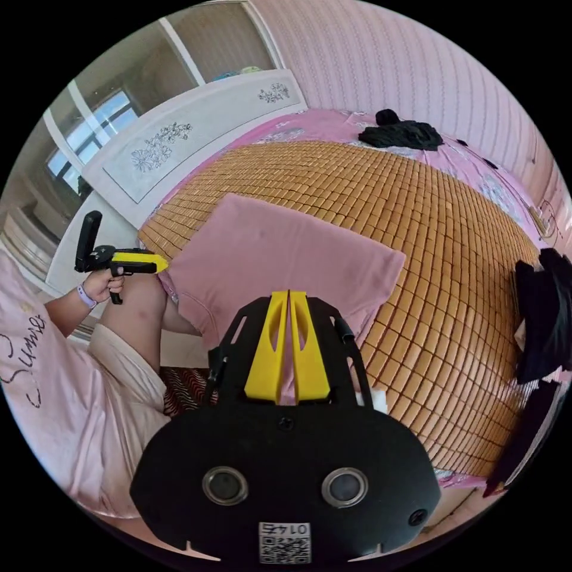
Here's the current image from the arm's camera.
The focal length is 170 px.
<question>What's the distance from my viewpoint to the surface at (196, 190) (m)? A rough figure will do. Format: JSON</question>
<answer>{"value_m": 0.57}</answer>
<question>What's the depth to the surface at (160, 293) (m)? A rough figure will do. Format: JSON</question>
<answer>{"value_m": 0.35}</answer>
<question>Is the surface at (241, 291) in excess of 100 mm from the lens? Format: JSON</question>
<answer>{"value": true}</answer>
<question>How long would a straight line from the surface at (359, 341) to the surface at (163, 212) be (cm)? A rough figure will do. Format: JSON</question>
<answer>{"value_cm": 86}</answer>
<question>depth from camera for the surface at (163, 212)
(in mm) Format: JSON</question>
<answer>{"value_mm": 595}</answer>
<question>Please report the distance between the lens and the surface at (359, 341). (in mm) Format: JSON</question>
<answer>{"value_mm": 206}</answer>
